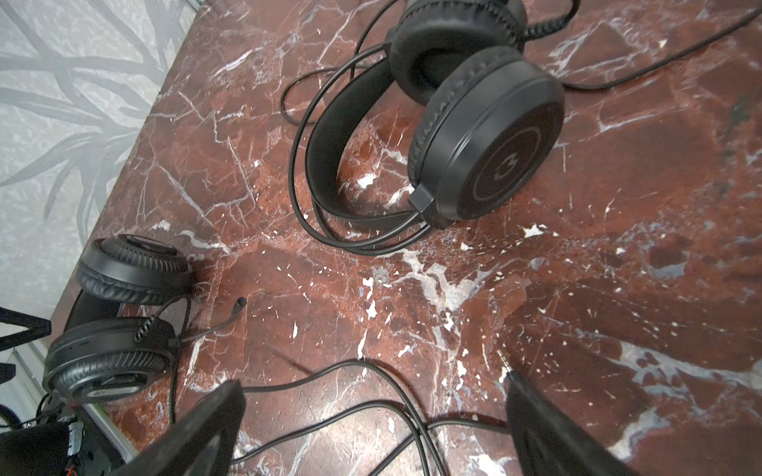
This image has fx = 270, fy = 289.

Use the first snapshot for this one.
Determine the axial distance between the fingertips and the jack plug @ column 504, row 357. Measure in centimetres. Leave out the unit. 7
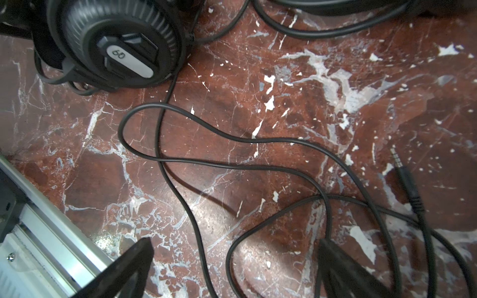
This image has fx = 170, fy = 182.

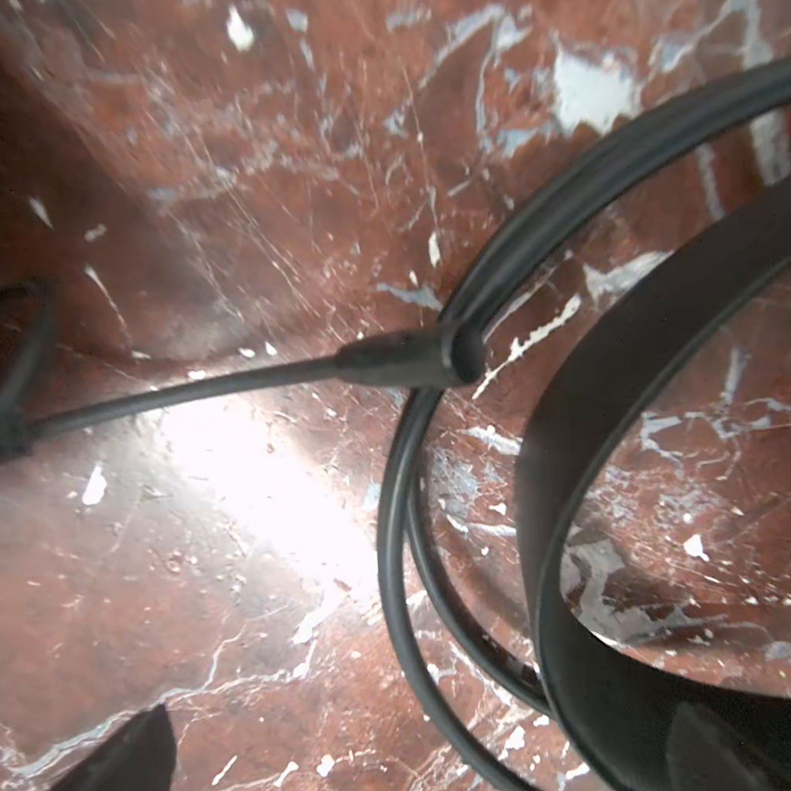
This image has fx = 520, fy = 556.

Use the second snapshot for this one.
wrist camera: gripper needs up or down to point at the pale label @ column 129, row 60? up
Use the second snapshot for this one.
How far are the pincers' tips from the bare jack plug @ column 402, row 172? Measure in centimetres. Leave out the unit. 14
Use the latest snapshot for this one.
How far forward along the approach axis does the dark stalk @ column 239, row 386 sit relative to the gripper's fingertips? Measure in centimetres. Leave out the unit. 6
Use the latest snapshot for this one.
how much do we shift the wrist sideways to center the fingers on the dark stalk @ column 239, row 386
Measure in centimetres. left 4
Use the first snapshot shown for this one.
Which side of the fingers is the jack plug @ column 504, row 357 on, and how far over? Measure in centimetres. right 10
